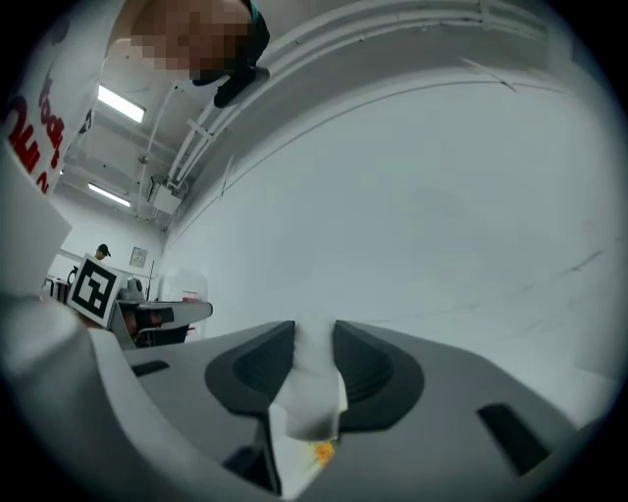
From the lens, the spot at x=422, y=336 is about 270 mm away.
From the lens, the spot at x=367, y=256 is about 390 mm away.
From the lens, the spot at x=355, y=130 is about 528 mm away.
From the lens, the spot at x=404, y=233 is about 352 mm away.
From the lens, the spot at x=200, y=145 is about 1073 mm away.
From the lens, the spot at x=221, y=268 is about 768 mm away.
